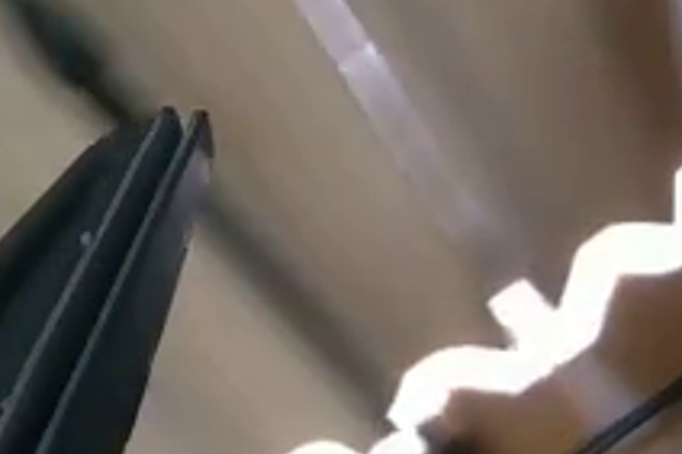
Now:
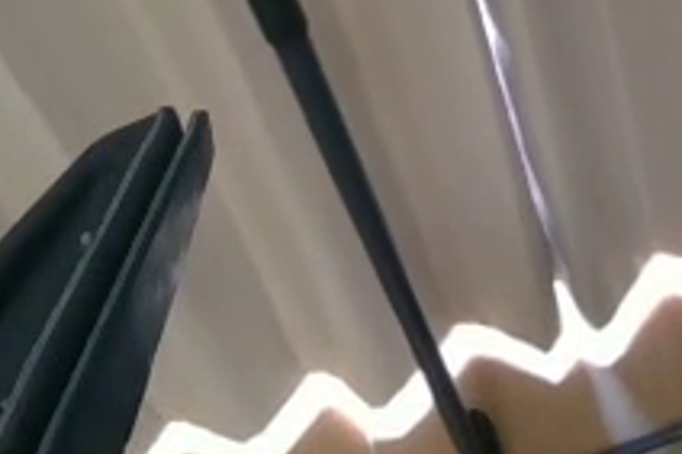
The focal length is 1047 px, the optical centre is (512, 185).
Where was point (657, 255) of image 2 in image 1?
[589, 229]
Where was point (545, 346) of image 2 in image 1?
[508, 353]
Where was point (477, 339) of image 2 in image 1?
[443, 365]
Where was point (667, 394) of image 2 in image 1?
[642, 366]
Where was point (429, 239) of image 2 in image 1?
[361, 283]
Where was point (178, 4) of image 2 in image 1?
[30, 123]
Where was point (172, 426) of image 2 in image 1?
out of view
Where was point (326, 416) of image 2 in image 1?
out of view
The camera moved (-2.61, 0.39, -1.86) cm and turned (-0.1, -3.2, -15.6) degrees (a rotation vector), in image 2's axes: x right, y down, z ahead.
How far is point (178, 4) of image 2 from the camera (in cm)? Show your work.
In image 1: (30, 123)
Lens distortion: small
Without the rotation = (30, 123) rotated by (0.1, 3.2, 15.6) degrees = (132, 6)
Disparity in x = 132 − 178 = -46 px
Pixels from centre = 132 − 512 = -380 px
Depth = (focal length × move right − pixels from centre × move ahead) / disparity = (1047 × (-2.61) − (-380) × (-1.86)) / (-46) = (-2732.67 − 706.8) / (-46) = -3439.47 / (-46) = 74.8 cm
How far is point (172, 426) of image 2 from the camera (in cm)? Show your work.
In image 1: out of view, so can't triangulate
Depth by eye ≈ 114.0 cm
